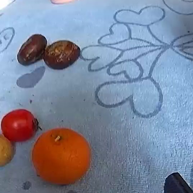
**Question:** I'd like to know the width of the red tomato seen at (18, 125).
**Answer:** 2.9 cm

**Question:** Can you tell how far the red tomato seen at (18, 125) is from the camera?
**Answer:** 17.2 cm

